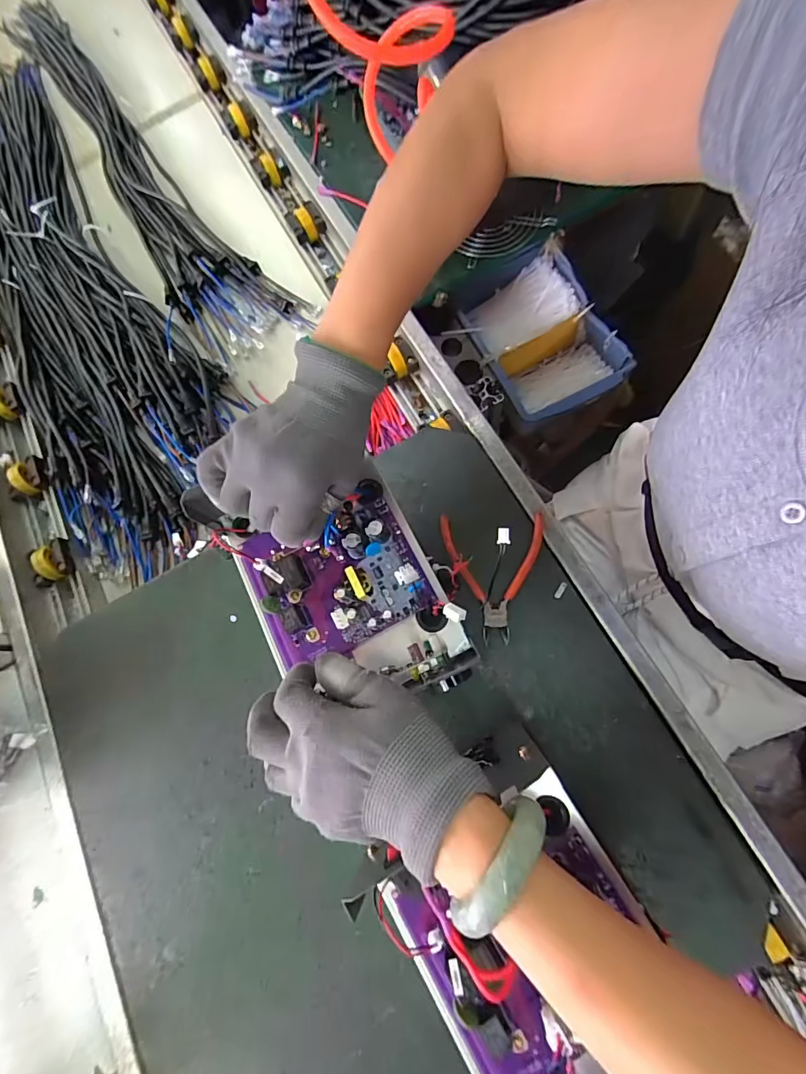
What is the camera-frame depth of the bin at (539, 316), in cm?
62.0
